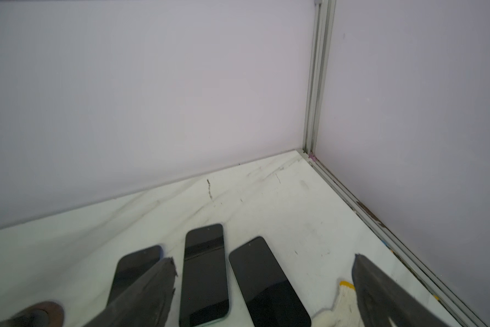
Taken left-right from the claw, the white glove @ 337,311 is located 10 centimetres to the right.
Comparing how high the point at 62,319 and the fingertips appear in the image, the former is lower.
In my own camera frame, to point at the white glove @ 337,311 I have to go down.
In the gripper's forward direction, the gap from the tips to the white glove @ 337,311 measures 8 centimetres.
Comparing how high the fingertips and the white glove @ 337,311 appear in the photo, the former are higher.
